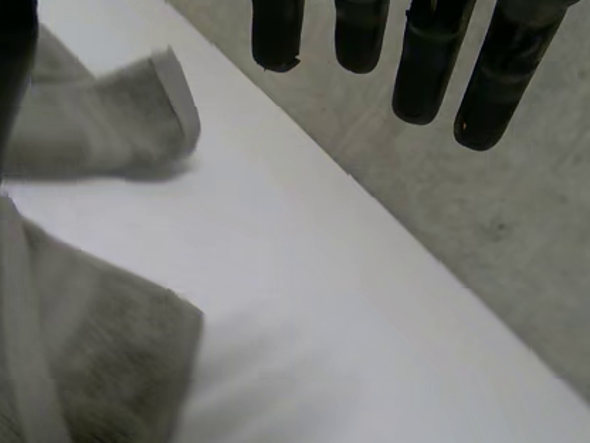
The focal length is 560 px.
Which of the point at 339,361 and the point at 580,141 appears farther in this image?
the point at 580,141

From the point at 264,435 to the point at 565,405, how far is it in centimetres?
40.8

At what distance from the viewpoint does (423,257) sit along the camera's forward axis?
2.146ft

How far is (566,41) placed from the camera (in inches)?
23.39

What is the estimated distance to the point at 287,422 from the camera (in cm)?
31.5

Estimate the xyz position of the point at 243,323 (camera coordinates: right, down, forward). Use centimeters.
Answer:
(-3.4, 6.7, 36.3)

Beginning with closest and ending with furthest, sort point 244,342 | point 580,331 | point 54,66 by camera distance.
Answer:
point 244,342 → point 54,66 → point 580,331

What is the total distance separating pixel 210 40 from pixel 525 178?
469 mm

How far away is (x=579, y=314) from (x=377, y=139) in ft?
0.982

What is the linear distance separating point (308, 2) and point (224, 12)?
136 mm

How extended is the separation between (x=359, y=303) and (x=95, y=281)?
0.808 ft

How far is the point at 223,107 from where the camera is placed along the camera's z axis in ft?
2.142

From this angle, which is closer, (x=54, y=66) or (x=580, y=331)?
(x=54, y=66)

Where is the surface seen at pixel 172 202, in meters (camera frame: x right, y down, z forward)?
(-0.095, -0.015, 0.429)

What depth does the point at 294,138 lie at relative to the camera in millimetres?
708

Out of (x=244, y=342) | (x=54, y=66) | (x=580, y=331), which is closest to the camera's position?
(x=244, y=342)

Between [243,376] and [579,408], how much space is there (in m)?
0.438

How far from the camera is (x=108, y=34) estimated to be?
618 mm

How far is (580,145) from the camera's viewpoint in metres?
0.596

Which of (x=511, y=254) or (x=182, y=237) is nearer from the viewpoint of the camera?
(x=182, y=237)

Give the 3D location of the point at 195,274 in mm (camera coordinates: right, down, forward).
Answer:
(-68, 36, 373)

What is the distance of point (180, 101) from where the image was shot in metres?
0.442

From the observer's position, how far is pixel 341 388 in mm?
370
